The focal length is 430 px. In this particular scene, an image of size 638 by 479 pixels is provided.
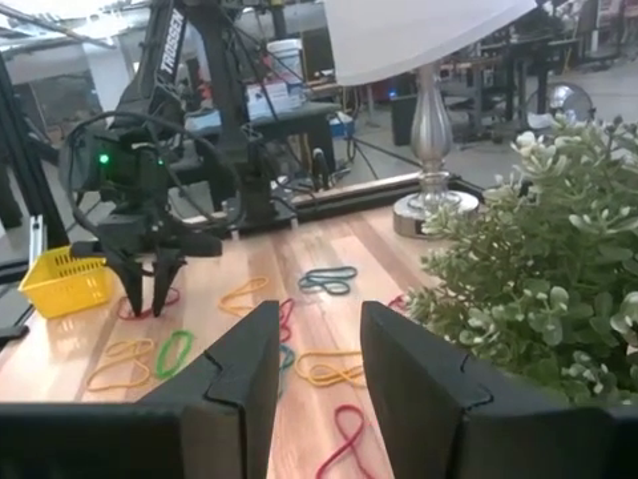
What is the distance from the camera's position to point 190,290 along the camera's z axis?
59.1 cm

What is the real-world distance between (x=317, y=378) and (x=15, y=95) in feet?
2.09

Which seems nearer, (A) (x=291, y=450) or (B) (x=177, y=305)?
(A) (x=291, y=450)

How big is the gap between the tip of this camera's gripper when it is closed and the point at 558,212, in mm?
112

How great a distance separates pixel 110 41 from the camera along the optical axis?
3.42 meters

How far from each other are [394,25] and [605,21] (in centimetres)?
461.7

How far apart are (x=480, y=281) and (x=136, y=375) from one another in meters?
0.36

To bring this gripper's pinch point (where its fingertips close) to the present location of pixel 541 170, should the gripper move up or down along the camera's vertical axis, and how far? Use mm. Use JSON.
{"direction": "up", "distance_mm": 45}

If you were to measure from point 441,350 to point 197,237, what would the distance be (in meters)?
0.49

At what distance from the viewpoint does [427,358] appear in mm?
76

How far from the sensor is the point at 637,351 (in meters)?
0.16

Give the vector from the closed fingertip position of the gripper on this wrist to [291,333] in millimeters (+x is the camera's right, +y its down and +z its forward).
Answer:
(-31, 81, 352)

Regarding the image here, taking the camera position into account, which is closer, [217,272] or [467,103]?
[217,272]

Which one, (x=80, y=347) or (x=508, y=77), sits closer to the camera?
(x=80, y=347)

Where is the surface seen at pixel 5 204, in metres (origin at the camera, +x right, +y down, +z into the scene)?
(-2.810, -0.317, 3.621)

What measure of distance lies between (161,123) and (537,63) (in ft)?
14.58

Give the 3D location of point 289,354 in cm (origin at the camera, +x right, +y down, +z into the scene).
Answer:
(-3.1, 11.4, 42.8)

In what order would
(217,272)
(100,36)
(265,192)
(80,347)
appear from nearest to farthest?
(80,347) → (217,272) → (265,192) → (100,36)

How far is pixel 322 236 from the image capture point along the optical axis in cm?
71.1

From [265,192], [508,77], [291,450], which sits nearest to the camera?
[291,450]

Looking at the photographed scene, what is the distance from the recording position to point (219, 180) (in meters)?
1.25

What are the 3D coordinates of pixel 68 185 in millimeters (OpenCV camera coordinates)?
(-280, -60, 459)

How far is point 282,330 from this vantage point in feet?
1.54

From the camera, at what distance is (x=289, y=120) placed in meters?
1.27

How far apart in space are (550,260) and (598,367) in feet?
0.14

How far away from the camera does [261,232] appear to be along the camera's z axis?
77.2 cm

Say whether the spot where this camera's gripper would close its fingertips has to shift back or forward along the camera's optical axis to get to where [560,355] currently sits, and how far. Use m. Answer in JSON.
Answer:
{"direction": "forward", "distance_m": 0.062}
